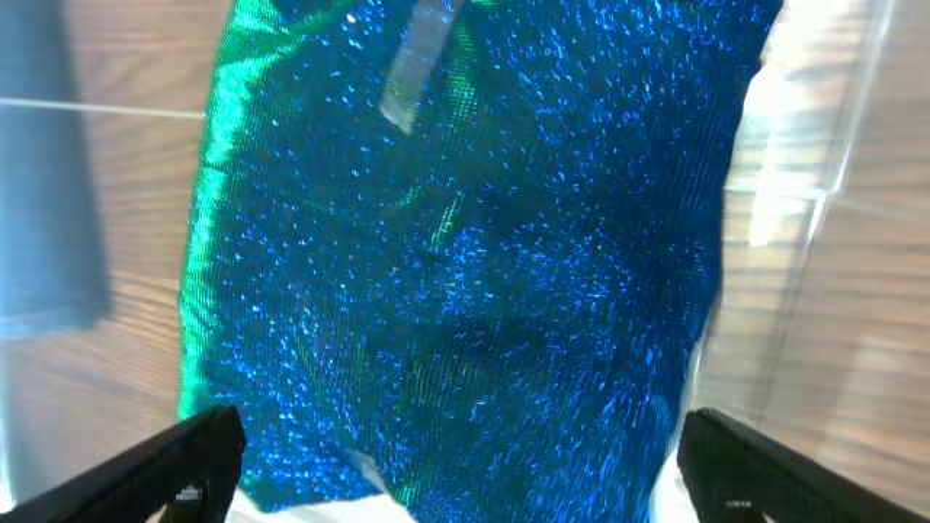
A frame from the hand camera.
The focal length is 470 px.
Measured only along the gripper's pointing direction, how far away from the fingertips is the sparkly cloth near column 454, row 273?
0.10 meters.
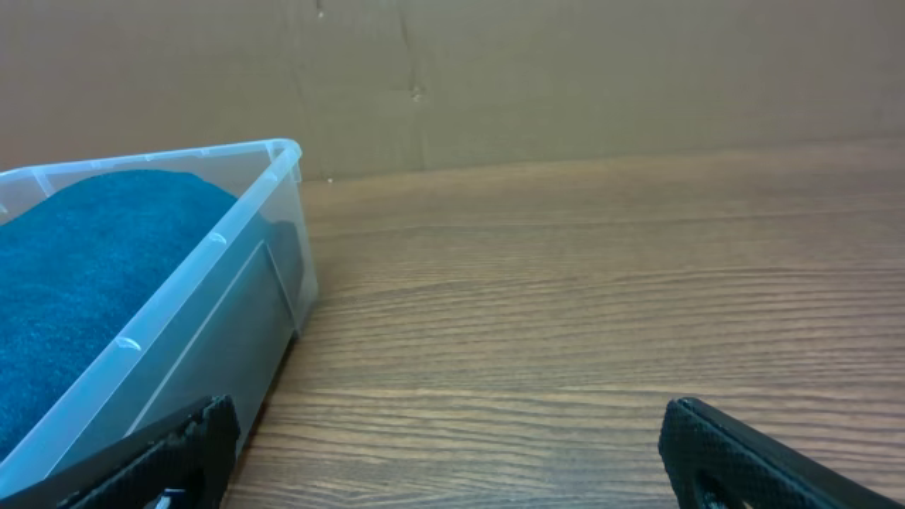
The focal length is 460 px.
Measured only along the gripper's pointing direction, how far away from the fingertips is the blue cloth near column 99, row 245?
0.17 meters.
